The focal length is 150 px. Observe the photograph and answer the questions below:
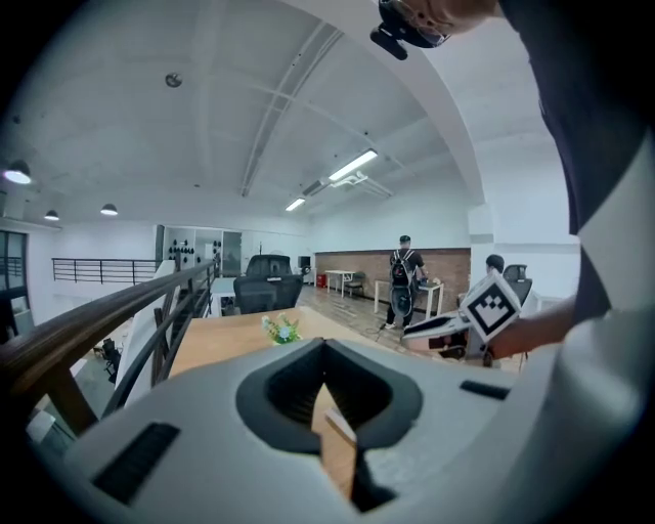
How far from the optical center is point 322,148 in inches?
107.52

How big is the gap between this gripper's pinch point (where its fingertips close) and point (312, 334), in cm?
69.8

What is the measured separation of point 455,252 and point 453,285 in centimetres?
64.1

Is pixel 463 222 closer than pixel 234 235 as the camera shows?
Yes

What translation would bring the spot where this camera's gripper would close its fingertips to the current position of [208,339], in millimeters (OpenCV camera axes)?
(-554, 303, 452)

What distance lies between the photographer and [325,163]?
323.8 centimetres

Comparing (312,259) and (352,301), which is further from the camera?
(312,259)

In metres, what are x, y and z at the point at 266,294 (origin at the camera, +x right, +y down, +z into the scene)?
(-0.433, 0.232, 1.048)

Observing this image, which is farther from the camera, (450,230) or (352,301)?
(352,301)

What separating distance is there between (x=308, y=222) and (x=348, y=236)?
199.7 centimetres

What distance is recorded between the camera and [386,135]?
2164 millimetres

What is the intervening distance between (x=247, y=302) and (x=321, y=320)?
54.0 cm

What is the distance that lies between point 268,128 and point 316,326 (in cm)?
315.6

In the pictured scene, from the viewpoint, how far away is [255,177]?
347.9 centimetres

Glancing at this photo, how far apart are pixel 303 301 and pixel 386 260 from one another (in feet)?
7.849

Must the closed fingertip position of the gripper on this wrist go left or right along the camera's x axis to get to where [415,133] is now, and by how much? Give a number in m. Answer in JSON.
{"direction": "right", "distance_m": 1.486}

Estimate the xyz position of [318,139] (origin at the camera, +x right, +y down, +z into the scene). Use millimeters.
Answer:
(-159, -2307, 2460)

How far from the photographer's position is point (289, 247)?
560.8cm

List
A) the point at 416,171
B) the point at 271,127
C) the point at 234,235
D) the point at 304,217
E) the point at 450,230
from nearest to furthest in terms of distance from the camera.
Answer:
the point at 271,127, the point at 450,230, the point at 416,171, the point at 234,235, the point at 304,217

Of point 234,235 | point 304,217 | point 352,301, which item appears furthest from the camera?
point 304,217

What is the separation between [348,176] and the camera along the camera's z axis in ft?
9.351

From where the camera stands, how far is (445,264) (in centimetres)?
263.4

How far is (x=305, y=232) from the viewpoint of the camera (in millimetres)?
5891

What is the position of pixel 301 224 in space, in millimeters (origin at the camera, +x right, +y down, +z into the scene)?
(-992, -1435, 5784)

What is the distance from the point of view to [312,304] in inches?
146.97

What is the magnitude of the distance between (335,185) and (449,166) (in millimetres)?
2447

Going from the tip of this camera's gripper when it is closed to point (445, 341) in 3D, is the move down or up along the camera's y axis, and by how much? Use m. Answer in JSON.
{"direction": "down", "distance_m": 0.072}
